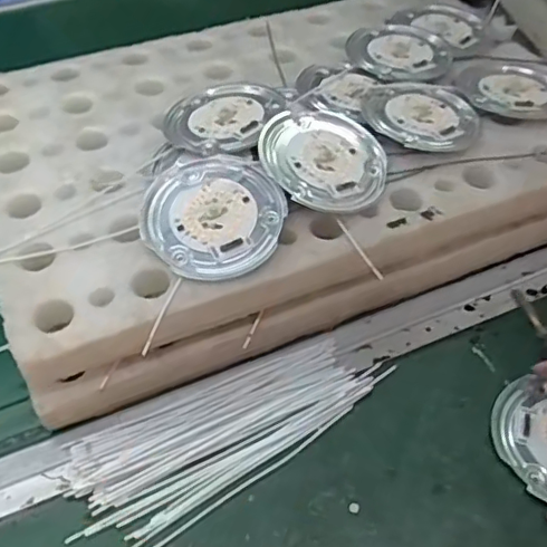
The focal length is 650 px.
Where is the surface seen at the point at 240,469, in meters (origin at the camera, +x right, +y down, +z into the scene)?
(-0.023, 0.135, 0.445)

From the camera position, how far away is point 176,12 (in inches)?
39.95

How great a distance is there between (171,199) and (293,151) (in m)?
0.104

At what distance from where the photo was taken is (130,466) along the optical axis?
44.2 cm

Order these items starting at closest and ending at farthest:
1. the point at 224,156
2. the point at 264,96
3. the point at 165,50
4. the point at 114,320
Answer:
the point at 114,320
the point at 224,156
the point at 264,96
the point at 165,50

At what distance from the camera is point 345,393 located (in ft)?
1.570

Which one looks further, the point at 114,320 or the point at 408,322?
the point at 408,322

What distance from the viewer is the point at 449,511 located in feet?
1.365

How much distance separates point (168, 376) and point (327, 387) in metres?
0.119

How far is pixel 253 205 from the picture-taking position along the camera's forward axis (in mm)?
489

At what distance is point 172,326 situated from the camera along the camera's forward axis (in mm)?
458

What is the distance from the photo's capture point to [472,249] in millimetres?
546

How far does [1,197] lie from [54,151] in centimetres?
6.9

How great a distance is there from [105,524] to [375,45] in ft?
1.645

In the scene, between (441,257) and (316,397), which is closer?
(316,397)

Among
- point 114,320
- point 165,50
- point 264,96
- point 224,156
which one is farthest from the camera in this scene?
point 165,50

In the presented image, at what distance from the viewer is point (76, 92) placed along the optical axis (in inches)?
25.29

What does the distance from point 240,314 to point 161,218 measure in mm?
93

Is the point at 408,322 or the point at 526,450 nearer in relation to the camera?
the point at 526,450

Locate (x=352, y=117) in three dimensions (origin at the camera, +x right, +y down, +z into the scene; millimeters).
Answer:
(69, -137, 568)

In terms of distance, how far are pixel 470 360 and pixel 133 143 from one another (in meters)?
0.343

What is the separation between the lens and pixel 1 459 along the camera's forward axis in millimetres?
451

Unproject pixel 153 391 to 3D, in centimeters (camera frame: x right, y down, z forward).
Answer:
(-8.9, 8.8, 48.4)
